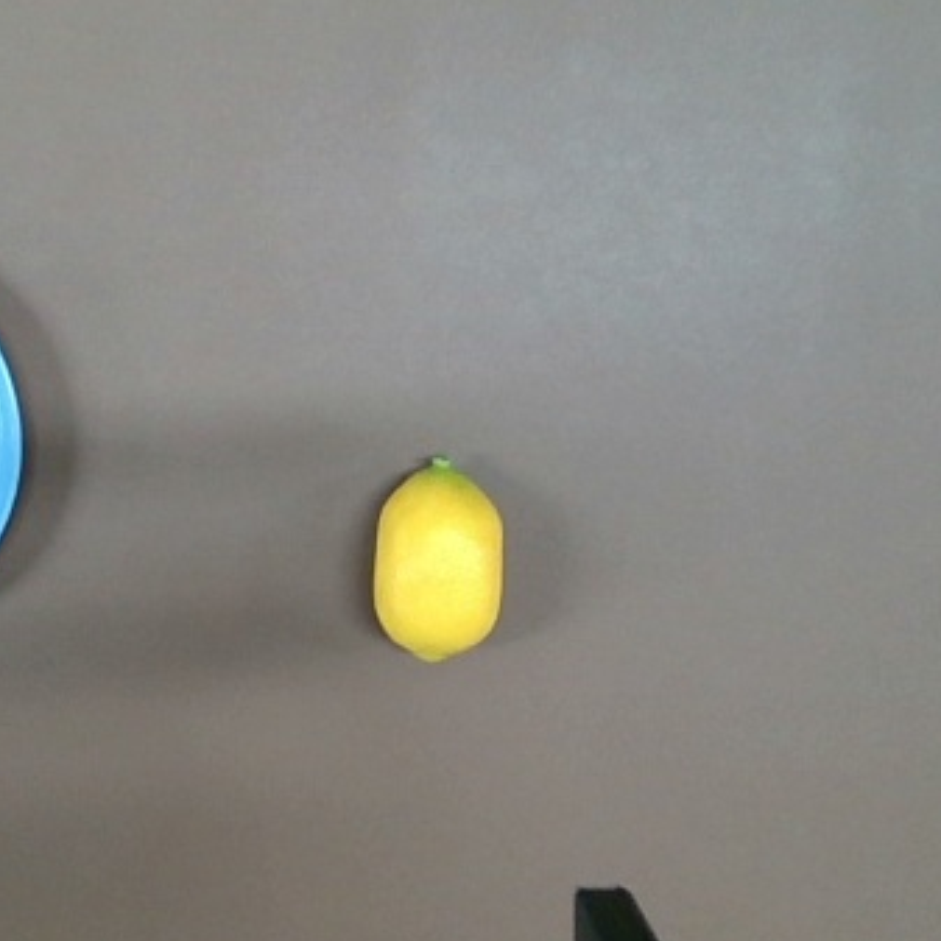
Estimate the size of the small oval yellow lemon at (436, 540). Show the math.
Physical span ≈ 9.2 cm
Edge pixels: (436, 459), (436, 660)
Span in pixels = 660 - 459 = 201 px
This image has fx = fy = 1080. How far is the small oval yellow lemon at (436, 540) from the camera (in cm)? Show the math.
Depth = focal length · physical span / span in pixels = 1080 · 9.2 / 201 = 49.4 cm
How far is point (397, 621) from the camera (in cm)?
48.5
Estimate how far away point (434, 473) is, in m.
0.498
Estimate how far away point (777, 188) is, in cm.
48.7
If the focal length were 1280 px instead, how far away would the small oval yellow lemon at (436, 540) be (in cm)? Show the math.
Depth = focal length · physical span / span in pixels = 1280 · 9.2 / 201 = 58.6 cm
